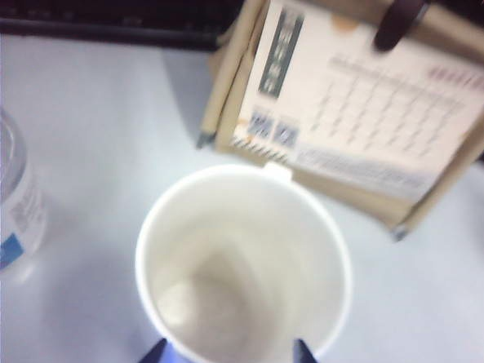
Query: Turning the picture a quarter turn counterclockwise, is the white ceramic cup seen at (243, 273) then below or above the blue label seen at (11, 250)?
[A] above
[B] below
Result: [A] above
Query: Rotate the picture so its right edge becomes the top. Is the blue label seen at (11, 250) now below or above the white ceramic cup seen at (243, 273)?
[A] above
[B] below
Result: [B] below
